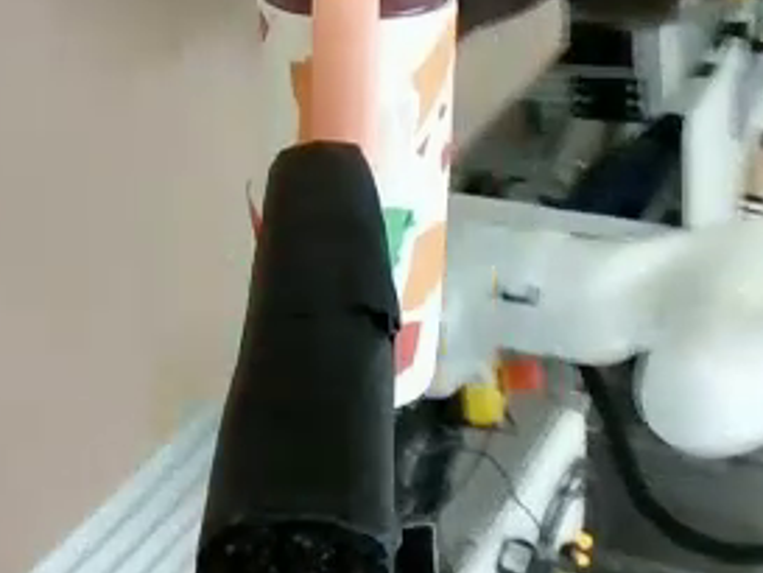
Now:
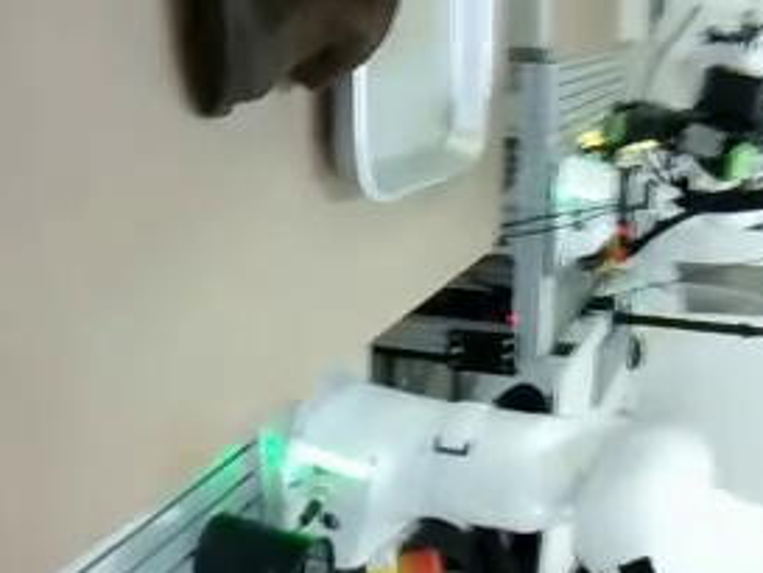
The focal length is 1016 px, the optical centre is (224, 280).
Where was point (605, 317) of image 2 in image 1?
[739, 46]
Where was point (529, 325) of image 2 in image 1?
[653, 70]
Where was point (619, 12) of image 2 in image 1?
out of view
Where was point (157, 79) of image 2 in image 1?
[57, 79]
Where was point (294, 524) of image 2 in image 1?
hidden
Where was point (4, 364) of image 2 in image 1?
out of view
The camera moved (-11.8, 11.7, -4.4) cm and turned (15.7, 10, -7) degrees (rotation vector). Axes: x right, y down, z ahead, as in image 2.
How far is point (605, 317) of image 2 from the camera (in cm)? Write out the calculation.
In image 1: (739, 46)
Lens distortion: too large to triangulate
Depth by eye ≈ 244.8 cm
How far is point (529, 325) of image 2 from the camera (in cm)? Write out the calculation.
In image 1: (653, 70)
Lens distortion: too large to triangulate
Depth by eye ≈ 205.2 cm
